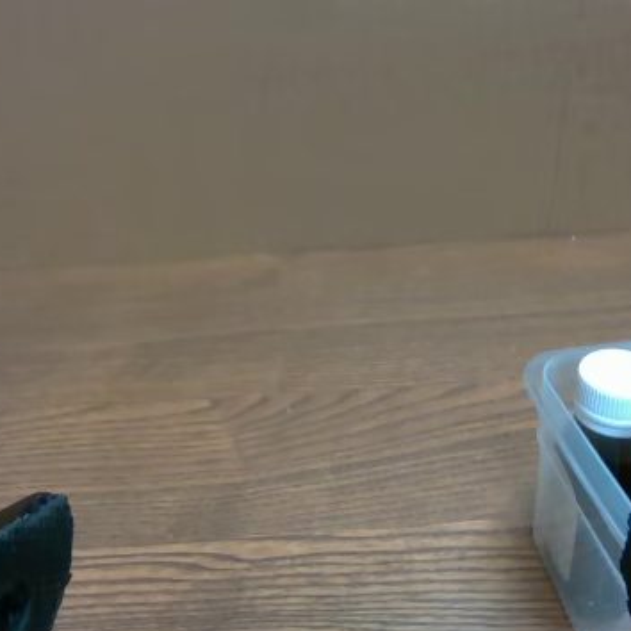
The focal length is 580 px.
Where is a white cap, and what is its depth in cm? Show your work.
Pixel: (619, 375)
Edges: (614, 435), (623, 350)
Apparent size = sqrt((623 - 614)^2 + (435 - 350)^2) = 85 px
Real size ≈ 3.3 cm
Distance from the camera = focal length * real size / apparent size = 580 * 3.3 / 85 = 22.5 cm
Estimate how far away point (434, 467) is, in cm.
33.3
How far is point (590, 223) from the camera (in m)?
0.609
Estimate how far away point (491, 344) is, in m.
0.441
